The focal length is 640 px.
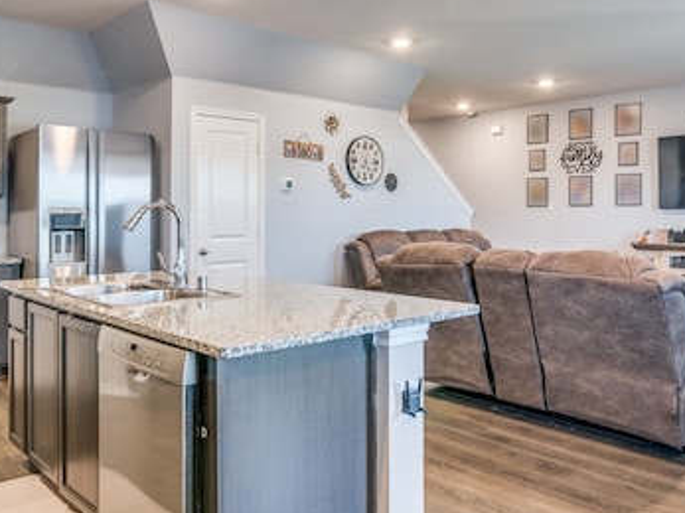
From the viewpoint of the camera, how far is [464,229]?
26.4ft

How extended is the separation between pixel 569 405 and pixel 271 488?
2306mm

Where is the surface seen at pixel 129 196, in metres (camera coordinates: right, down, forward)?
(-1.72, -0.49, 5.15)

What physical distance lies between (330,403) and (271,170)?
4.14 metres

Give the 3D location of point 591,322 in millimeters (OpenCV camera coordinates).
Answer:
(1318, 344, 3460)

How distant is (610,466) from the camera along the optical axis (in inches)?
130

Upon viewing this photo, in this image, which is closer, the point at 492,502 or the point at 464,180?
the point at 492,502

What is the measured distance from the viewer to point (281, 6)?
4.60m

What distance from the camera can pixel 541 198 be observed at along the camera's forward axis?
8701mm

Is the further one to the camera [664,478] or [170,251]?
[170,251]

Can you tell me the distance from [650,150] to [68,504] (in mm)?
7246

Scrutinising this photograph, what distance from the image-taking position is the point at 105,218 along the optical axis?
197 inches

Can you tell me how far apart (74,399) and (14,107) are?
3.68m

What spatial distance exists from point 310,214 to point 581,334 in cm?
339

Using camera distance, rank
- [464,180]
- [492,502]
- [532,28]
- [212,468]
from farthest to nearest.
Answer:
[464,180] → [532,28] → [492,502] → [212,468]

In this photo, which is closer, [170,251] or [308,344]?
[308,344]

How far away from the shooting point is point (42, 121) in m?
5.49

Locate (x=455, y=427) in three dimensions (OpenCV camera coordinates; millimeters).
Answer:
(656, 991, 3845)

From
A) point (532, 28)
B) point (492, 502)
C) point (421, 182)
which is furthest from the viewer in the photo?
point (421, 182)

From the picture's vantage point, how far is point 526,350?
3816 mm

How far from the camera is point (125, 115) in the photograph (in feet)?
19.0

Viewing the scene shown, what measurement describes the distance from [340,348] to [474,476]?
1.44 m

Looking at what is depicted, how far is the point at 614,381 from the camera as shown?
11.4 ft
